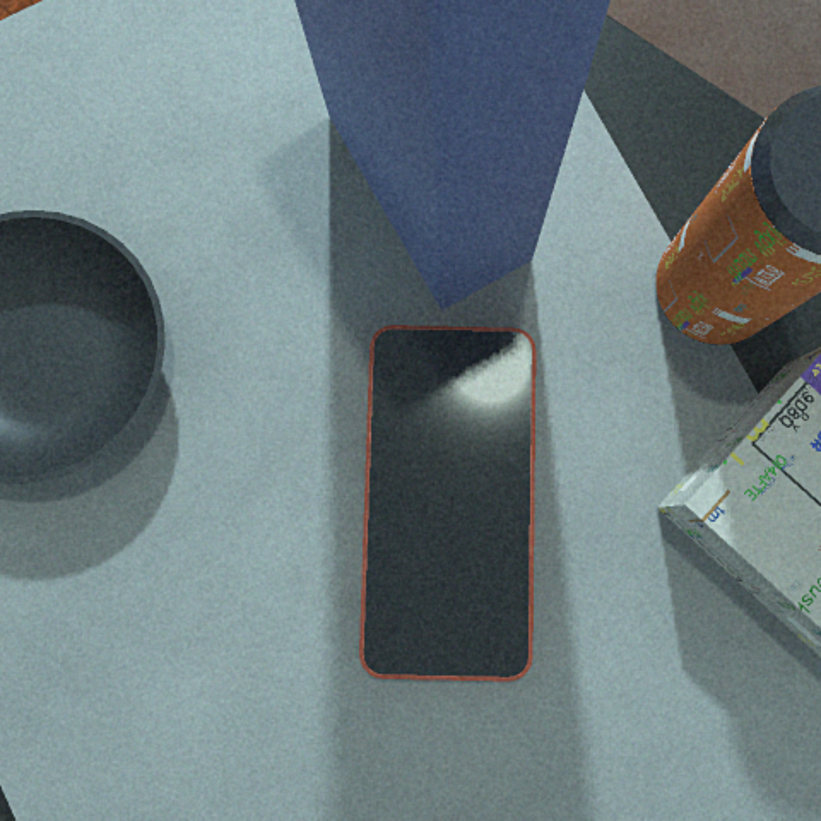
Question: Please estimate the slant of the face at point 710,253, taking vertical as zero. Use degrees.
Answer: 0°.

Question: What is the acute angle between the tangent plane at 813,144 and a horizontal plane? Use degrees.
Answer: 0°.

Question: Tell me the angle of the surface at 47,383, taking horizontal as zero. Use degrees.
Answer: 0°.

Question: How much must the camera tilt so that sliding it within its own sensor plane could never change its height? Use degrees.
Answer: 8°.

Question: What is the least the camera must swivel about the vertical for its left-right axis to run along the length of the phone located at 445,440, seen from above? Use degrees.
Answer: 88°.

